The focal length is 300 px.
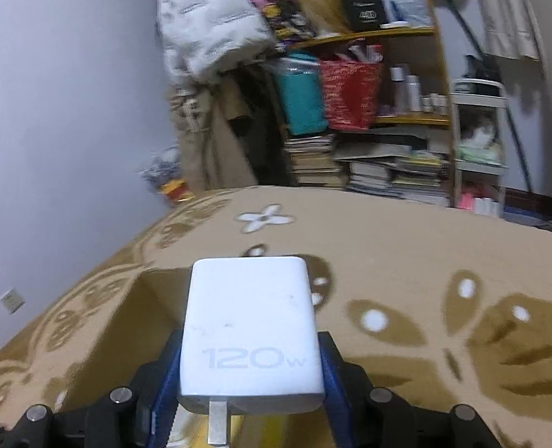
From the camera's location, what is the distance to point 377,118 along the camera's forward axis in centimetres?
97.2

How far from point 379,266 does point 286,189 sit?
1.013ft

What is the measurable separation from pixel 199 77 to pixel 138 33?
674 mm

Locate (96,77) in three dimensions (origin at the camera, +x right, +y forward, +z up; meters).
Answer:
(-0.771, 1.043, 0.693)

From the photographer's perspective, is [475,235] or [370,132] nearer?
[475,235]

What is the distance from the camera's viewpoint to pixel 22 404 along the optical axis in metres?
0.24

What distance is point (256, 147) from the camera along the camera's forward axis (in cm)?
132.0

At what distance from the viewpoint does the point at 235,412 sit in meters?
0.09

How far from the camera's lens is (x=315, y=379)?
0.290ft

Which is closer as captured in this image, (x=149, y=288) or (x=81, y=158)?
(x=149, y=288)

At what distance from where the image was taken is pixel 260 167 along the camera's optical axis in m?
1.34

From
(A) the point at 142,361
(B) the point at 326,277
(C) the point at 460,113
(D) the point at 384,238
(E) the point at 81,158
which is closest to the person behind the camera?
(A) the point at 142,361

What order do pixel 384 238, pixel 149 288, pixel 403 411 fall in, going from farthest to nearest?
pixel 384 238 > pixel 149 288 > pixel 403 411

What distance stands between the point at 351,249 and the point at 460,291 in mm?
155

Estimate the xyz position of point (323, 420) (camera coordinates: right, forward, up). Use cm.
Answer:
(4.3, 20.8, -16.1)

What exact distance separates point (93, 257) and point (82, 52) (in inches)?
37.69

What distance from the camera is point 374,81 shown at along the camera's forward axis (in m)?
0.86

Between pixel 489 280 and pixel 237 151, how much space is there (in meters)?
1.09

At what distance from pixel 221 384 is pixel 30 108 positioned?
134.7 cm

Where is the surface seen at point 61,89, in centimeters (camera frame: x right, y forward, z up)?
(-88.1, 93.3, 61.5)

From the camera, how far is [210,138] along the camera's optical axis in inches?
47.57

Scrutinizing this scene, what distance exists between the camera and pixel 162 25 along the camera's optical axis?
0.85 meters

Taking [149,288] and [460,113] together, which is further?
[460,113]
